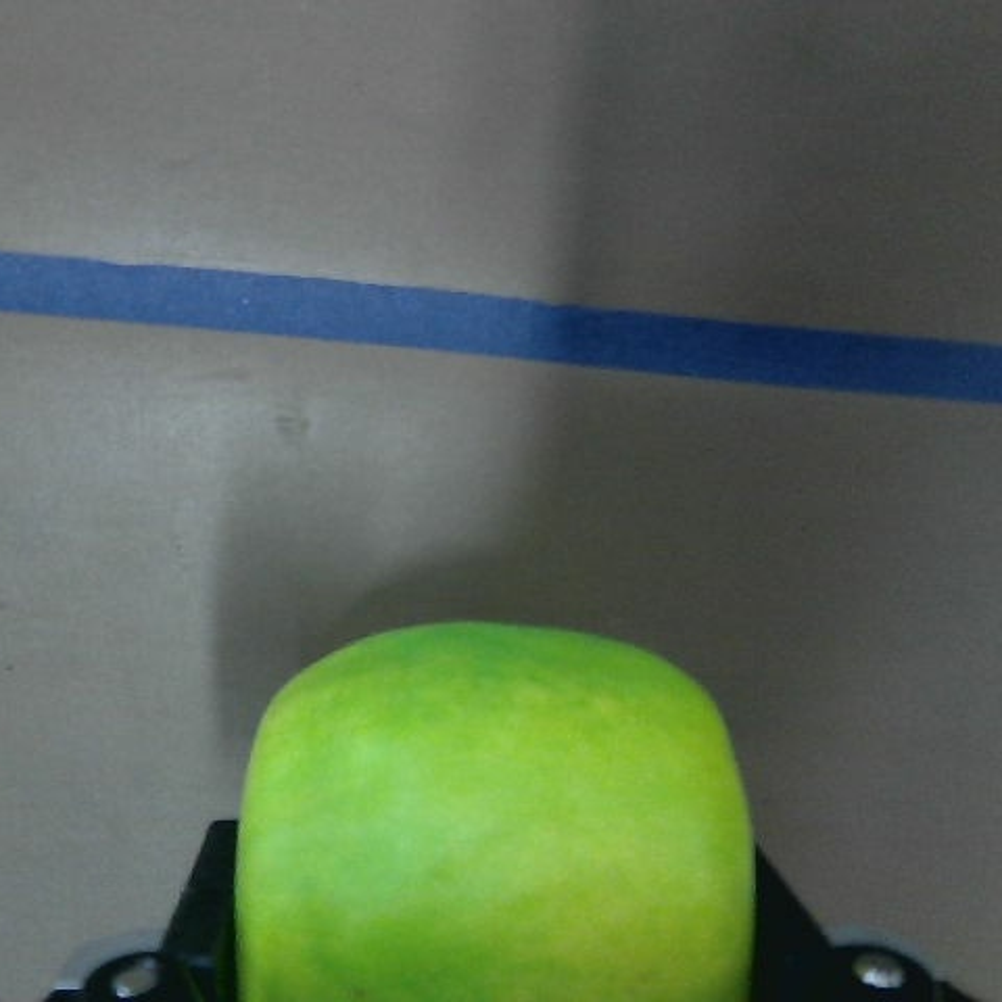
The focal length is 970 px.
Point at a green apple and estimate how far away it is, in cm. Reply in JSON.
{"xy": [495, 813], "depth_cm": 12.2}
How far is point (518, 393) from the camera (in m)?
0.166
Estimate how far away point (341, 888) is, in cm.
12.1
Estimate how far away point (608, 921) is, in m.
0.119
